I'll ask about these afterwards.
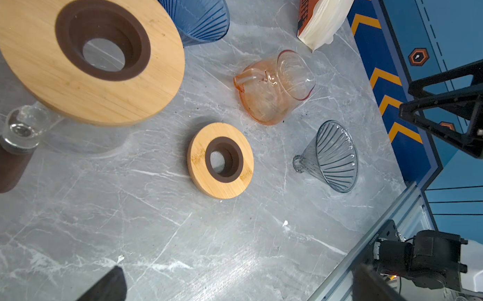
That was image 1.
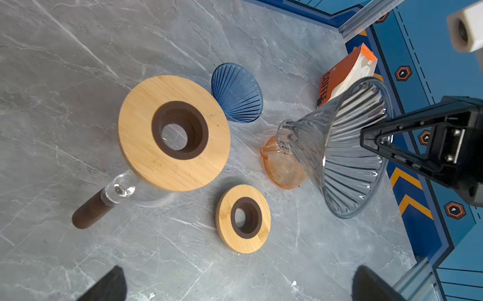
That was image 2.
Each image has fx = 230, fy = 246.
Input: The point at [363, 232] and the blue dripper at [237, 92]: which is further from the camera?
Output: the point at [363, 232]
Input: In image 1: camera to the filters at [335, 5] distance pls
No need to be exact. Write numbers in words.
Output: eighteen inches
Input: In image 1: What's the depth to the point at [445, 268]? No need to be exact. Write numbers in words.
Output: sixteen inches
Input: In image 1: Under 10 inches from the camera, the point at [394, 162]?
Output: no
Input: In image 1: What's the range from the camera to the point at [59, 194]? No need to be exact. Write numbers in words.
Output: nine inches
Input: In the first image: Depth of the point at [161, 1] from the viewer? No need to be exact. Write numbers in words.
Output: eleven inches
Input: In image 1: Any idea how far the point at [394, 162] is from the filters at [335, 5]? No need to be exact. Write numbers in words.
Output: seventeen inches
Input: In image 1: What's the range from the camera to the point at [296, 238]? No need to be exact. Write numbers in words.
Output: sixteen inches
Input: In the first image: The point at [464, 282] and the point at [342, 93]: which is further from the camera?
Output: the point at [342, 93]
